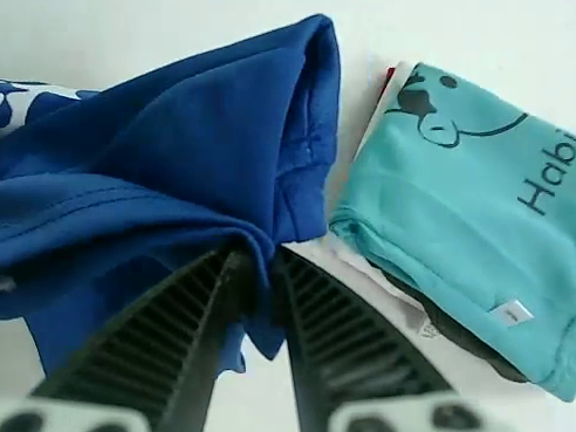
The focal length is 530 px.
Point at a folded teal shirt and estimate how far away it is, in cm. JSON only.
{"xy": [485, 218], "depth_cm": 28.5}
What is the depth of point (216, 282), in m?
0.117
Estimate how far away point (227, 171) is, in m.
0.147
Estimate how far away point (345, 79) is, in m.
0.375
